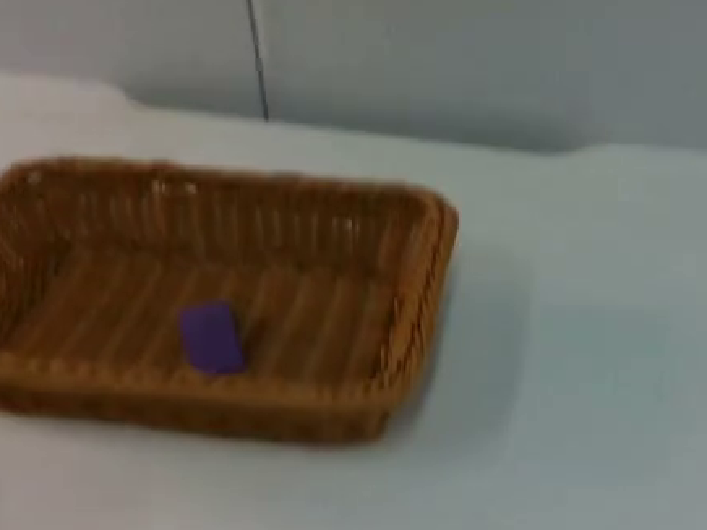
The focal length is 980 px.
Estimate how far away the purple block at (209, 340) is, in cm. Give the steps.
Physical span ≈ 3.3 cm
Edges: (181, 346), (240, 334)
Apparent span = √((240 - 181)² + (346 - 334)²) = 60 px
Distance = focal length · physical span / apparent span = 980 · 3.3 / 60 = 53.9 cm
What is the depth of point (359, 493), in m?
0.512
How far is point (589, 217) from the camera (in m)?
0.713
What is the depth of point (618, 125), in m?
0.787
